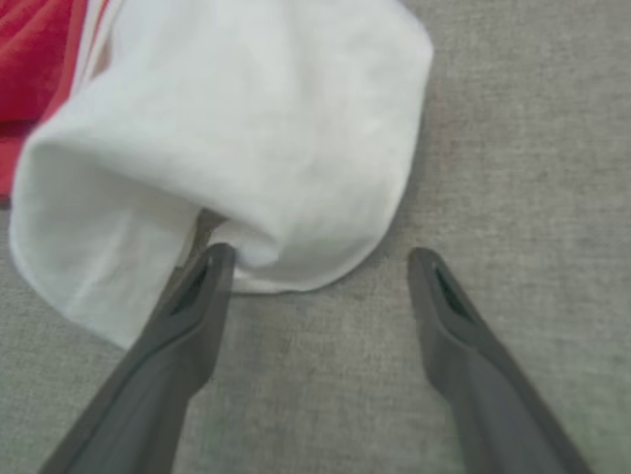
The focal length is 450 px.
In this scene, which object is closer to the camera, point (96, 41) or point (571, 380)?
point (571, 380)

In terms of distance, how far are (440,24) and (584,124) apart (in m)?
0.05

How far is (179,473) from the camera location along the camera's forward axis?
0.10 meters

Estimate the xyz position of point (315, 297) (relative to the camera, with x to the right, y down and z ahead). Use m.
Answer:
(0.000, 0.014, 0.104)

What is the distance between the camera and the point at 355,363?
0.09 metres

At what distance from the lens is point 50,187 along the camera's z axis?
0.09m

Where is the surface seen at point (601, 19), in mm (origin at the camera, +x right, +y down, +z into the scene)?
(76, -58, 114)

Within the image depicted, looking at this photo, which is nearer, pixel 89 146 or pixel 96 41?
pixel 89 146

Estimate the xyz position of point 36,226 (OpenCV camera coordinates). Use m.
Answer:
(-0.056, -0.002, 0.090)

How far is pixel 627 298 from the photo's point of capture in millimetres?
82

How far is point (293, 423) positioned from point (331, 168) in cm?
5.3

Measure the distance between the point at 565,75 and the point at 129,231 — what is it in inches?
4.39

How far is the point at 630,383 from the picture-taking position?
77 mm

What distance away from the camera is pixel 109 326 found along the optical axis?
0.344 feet

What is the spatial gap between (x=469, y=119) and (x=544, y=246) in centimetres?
3.9

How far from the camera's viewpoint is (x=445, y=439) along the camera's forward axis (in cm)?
8.2

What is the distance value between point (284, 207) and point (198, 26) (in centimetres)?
3.8

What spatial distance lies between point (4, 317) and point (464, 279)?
0.13 m

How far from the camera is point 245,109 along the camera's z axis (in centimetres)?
8.2

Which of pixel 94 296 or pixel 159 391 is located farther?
pixel 94 296

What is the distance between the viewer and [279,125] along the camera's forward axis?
8.3cm
